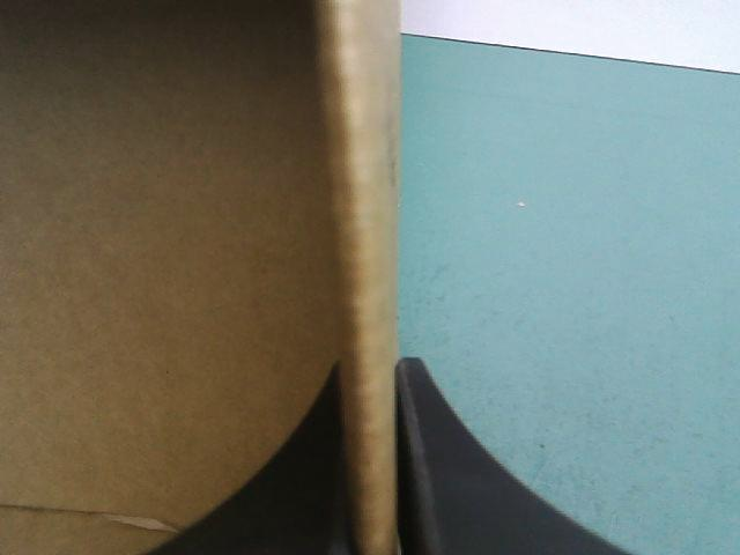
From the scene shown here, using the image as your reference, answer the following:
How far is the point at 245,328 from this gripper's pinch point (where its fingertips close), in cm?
5.5

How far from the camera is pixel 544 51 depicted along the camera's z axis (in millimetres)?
481

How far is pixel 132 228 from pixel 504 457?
10.12 inches

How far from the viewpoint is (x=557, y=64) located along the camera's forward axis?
471 mm

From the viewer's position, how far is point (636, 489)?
0.319 metres

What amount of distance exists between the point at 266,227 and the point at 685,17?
1.567ft

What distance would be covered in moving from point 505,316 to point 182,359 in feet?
0.820

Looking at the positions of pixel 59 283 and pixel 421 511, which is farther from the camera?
pixel 59 283

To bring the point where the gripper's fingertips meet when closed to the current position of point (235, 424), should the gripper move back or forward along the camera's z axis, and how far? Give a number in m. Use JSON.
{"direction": "forward", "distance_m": 0.046}

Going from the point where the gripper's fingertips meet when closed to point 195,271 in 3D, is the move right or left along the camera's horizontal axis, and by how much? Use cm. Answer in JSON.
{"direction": "left", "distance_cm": 5.0}

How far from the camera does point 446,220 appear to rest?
0.408 metres

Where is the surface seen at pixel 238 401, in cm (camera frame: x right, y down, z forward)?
(-3.8, 4.4, 16.7)

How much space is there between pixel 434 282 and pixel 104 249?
254mm

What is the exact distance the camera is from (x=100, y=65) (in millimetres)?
153

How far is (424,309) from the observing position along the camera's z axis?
1.238 feet

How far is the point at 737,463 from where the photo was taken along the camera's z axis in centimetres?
32.1

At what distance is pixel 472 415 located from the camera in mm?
344

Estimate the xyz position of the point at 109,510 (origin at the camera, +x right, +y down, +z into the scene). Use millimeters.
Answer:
(-80, 81, 179)

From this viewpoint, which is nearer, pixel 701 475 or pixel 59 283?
pixel 59 283

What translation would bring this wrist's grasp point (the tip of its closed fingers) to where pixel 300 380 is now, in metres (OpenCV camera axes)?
(-0.021, 0.005, 0.041)

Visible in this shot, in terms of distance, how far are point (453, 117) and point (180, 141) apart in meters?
0.329

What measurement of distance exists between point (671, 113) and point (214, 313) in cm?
40.8

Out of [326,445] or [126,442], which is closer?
[326,445]

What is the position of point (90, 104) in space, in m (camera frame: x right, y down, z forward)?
(-0.075, -0.039, 0.155)

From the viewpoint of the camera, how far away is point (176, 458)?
172 millimetres

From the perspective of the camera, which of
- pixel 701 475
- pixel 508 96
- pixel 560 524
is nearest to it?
pixel 560 524

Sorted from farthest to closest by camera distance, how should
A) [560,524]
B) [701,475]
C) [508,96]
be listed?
[508,96]
[701,475]
[560,524]
